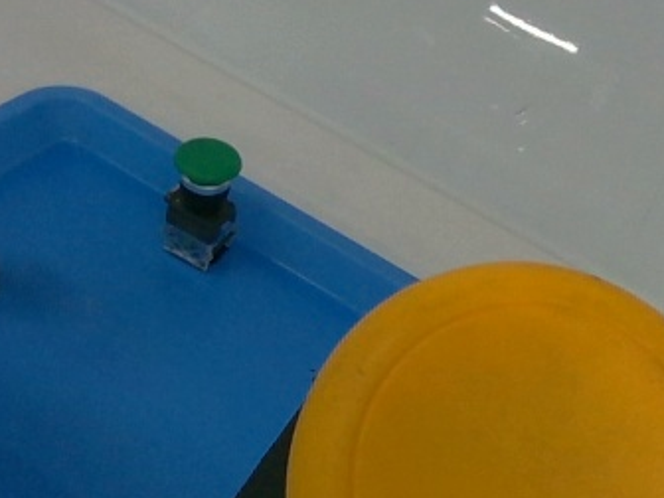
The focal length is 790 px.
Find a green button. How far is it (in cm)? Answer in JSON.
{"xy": [206, 163], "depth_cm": 44.0}
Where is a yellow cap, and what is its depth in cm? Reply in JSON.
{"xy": [526, 493], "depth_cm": 6.5}
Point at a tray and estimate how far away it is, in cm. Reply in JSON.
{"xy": [80, 423], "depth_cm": 39.1}
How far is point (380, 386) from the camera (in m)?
0.069
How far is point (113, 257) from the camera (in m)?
0.471
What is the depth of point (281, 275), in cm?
49.4
